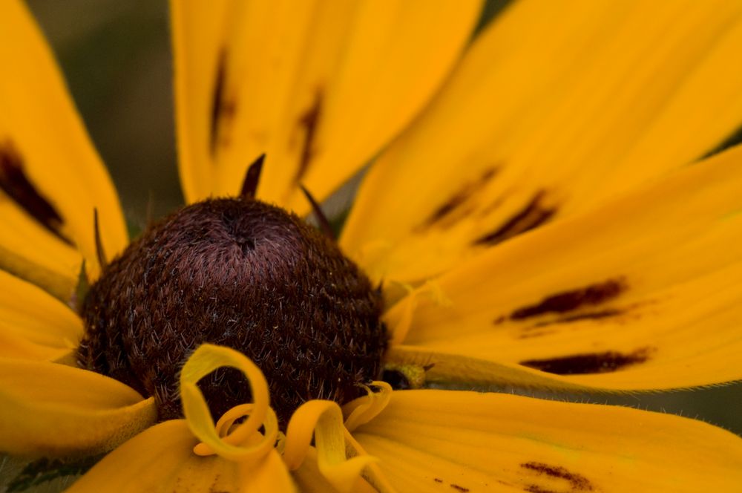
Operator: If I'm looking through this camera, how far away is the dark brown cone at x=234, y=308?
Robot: 88 mm.
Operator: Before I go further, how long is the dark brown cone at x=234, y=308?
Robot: 15 mm.
